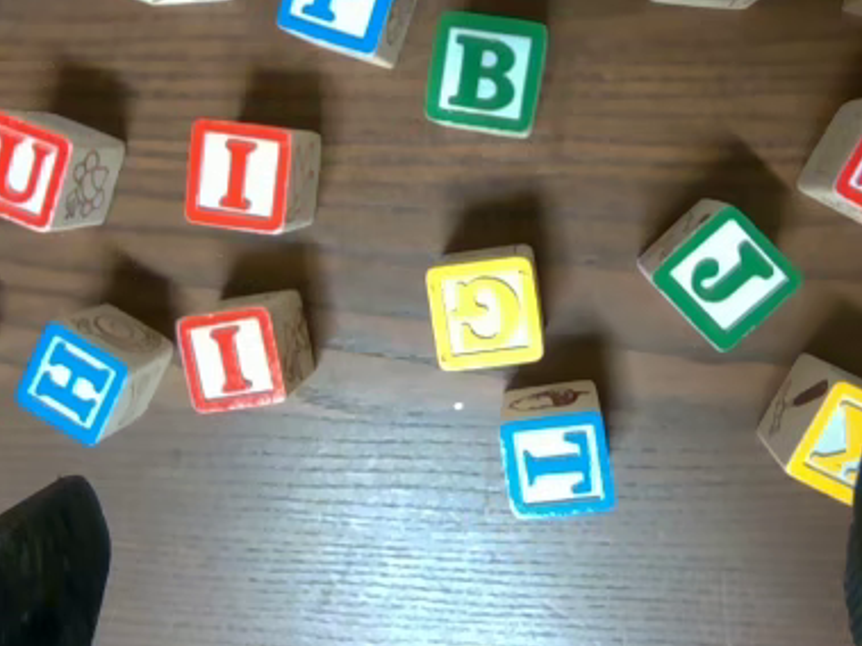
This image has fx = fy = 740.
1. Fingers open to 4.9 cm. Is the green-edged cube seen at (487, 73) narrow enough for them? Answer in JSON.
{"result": true}
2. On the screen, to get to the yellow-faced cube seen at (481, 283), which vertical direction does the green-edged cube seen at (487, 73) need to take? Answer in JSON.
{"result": "down"}
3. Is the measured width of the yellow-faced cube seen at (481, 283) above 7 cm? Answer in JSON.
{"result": false}
